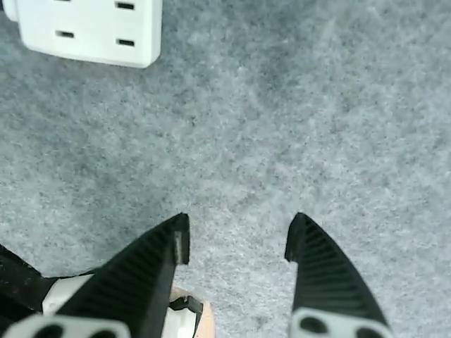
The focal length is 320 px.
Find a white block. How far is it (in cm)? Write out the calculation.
Location: (92, 29)
Edge pixels: (20, 34), (161, 34)
Size in the image = 161 - 20 = 141 px
Real size ≈ 5.1 cm
Distance from the camera = focal length * real size / size in the image = 320 * 5.1 / 141 = 11.6 cm
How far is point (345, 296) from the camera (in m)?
0.083
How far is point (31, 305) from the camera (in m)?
0.210
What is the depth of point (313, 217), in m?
0.180
